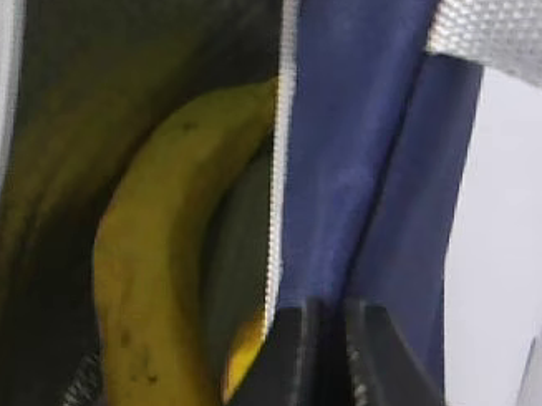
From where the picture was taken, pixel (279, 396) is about 9.0 centimeters away.
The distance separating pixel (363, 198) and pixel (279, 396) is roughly 3.6 centimeters.
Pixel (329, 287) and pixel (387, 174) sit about 1.9 centimeters from each other.
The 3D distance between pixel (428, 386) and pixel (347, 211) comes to 3.1 centimeters.
